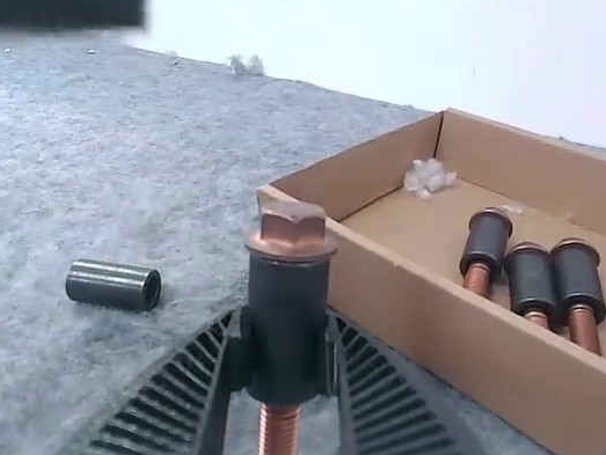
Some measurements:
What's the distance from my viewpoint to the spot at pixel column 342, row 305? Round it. ~21 cm
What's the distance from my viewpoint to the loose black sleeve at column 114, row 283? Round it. ~20 cm
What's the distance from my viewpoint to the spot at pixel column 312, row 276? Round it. ~11 cm
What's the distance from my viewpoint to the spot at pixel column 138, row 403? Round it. ~9 cm
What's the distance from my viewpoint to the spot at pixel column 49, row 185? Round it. ~29 cm
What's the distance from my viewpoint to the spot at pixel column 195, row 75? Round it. ~46 cm
